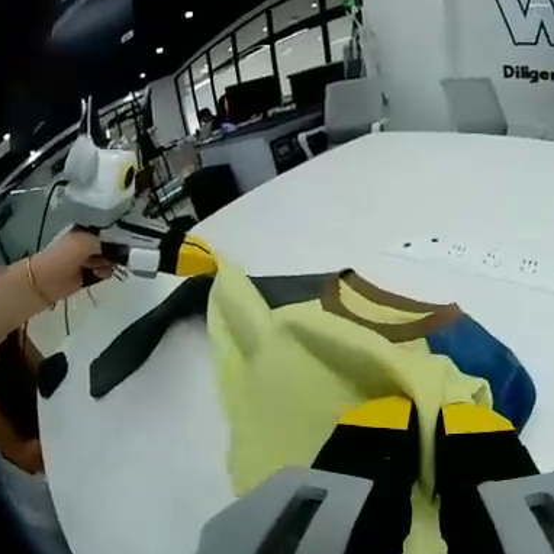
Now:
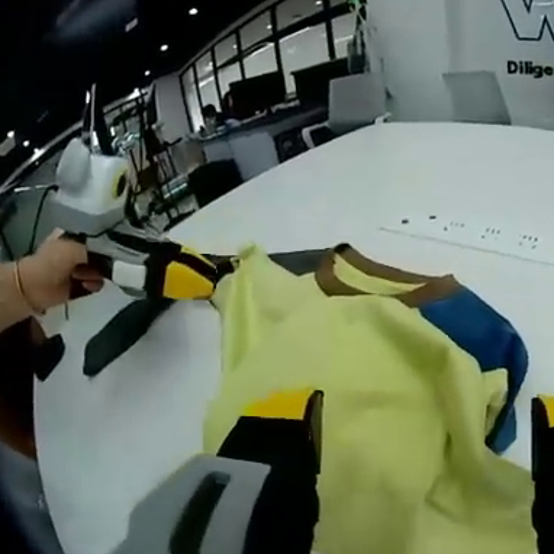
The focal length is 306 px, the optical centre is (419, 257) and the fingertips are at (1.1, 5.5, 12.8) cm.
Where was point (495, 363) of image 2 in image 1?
[502, 395]
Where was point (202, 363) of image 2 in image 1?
[208, 393]
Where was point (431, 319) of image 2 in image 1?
[438, 350]
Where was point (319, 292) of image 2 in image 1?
[326, 320]
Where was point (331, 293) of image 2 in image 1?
[338, 322]
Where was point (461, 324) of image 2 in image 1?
[468, 354]
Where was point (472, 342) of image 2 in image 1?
[479, 374]
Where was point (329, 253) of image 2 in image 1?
[333, 278]
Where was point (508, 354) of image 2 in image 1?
[515, 388]
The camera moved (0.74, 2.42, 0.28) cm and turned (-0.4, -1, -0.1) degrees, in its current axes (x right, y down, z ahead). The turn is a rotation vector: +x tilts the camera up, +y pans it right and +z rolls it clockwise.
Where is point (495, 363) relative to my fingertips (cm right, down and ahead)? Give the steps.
Same point in image 1: (502, 395)
Lens distortion: too large to triangulate
Depth ≈ 18.1 cm
Right of the camera ≈ 4.8 cm
Down from the camera ≈ 6.7 cm
From the fingertips = (right, down, depth) - fingertips = (4.8, 6.7, 18.1) - (1.1, 5.5, 12.8) = (3.7, 1.2, 5.3) cm
Would the fingertips close on that exact spot? no
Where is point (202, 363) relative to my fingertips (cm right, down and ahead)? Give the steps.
Same point in image 1: (208, 393)
Lens distortion: too large to triangulate
Depth ≈ 20.1 cm
Right of the camera ≈ -18.6 cm
Down from the camera ≈ 9.0 cm
From the fingertips = (right, down, depth) - fingertips = (-18.6, 9.0, 20.1) - (1.1, 5.5, 12.8) = (-19.7, 3.5, 7.3) cm
Would the fingertips close on that exact spot? no
